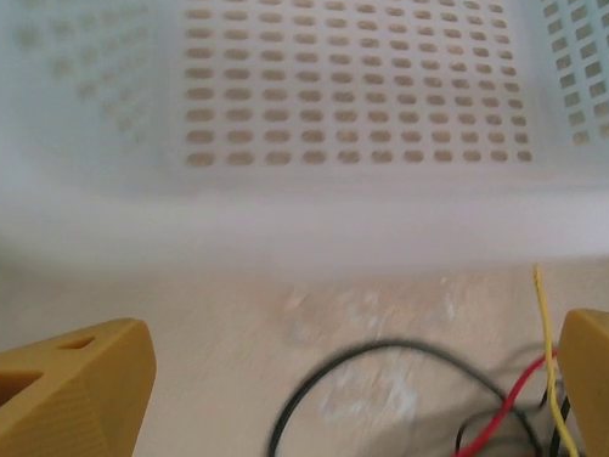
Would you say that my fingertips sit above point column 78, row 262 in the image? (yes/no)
No.
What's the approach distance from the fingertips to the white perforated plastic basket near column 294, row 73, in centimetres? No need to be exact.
14 cm or so.
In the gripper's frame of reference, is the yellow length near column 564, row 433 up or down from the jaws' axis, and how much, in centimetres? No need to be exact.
You'd move 12 cm down.
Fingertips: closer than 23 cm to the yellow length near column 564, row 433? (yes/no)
yes
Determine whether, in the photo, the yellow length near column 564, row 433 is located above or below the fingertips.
In the photo, the yellow length near column 564, row 433 is below the fingertips.
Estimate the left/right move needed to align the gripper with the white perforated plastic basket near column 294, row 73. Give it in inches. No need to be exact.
It comes to 1 in left.
